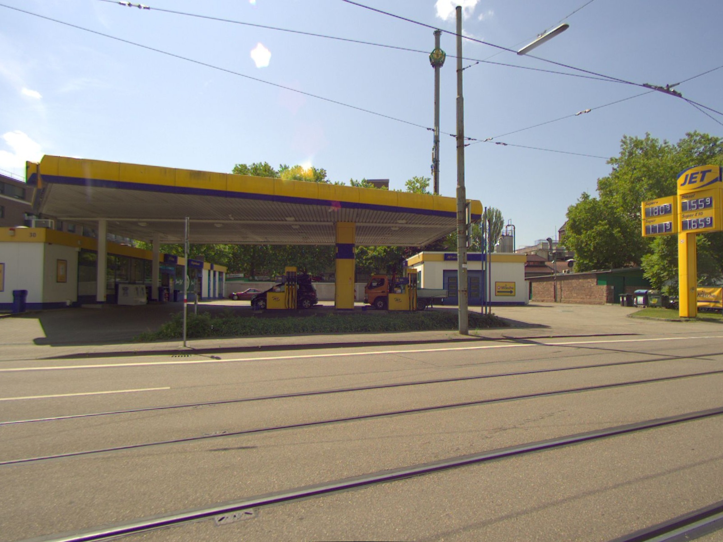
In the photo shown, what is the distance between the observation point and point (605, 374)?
25.5 ft

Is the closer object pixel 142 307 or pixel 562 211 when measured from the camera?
pixel 142 307

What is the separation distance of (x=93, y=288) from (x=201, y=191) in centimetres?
1068

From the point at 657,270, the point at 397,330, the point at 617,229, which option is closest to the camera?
the point at 397,330

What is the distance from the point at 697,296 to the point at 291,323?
25.0m

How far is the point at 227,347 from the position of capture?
11.7 meters

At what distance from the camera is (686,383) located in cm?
703

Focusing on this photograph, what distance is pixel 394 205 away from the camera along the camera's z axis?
64.4ft

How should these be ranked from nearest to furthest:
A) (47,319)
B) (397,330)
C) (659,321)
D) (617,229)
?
(397,330), (47,319), (659,321), (617,229)

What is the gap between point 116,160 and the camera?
51.4 ft

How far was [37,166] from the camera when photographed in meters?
14.7

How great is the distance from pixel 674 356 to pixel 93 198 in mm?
21447

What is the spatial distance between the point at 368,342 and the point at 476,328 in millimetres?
5163

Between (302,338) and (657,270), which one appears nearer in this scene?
(302,338)

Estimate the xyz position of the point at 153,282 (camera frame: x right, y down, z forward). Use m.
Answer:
(-13.94, 0.73, 29.89)

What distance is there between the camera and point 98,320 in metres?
17.1

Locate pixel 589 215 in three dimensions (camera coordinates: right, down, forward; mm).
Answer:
(24299, -5699, 47247)

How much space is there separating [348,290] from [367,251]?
85.5ft

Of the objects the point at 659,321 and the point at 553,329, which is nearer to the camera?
the point at 553,329

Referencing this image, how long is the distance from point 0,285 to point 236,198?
11.2 metres

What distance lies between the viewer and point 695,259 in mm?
28148

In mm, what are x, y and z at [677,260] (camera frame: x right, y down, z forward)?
(17495, -547, 24516)

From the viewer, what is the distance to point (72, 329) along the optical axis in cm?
1469
